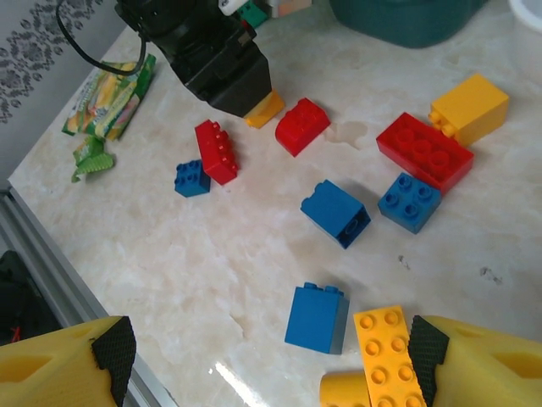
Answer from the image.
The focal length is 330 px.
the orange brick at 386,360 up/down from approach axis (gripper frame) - Down 10 cm
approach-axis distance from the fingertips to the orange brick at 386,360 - 7 cm
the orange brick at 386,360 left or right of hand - Right
